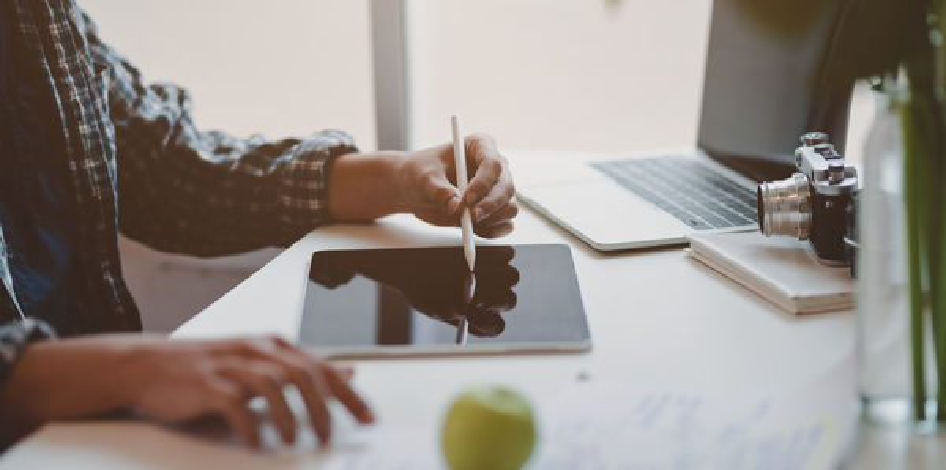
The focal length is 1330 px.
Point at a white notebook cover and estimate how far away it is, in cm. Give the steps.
Pixel: (778, 270)
Opposite edges: (689, 238), (853, 298)
Size in the image = √((853 − 689)² + (298 − 238)²) = 175 px
Actual size ≈ 14.7 cm
Depth = focal length × actual size ÷ size in the image = 1330 × 14.7 ÷ 175 = 111.7 cm
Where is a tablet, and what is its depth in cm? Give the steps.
Pixel: (442, 302)
Opposite edges: (306, 305), (581, 298)
Size in the image = √((581 − 306)² + (305 − 298)²) = 275 px
Actual size ≈ 22.3 cm
Depth = focal length × actual size ÷ size in the image = 1330 × 22.3 ÷ 275 = 107.9 cm
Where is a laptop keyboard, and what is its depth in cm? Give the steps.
Pixel: (685, 190)
Opposite edges: (593, 163), (756, 215)
Size in the image = √((756 − 593)² + (215 − 163)²) = 171 px
Actual size ≈ 17.5 cm
Depth = focal length × actual size ÷ size in the image = 1330 × 17.5 ÷ 171 = 136.1 cm
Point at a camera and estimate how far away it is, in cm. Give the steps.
Pixel: (812, 201)
Opposite edges: (814, 133), (819, 259)
Size in the image = √((819 − 814)² + (259 − 133)²) = 126 px
Actual size ≈ 10.8 cm
Depth = focal length × actual size ÷ size in the image = 1330 × 10.8 ÷ 126 = 114.0 cm
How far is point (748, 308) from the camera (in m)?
1.08
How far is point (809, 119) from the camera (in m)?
1.35
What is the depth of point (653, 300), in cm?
109.9
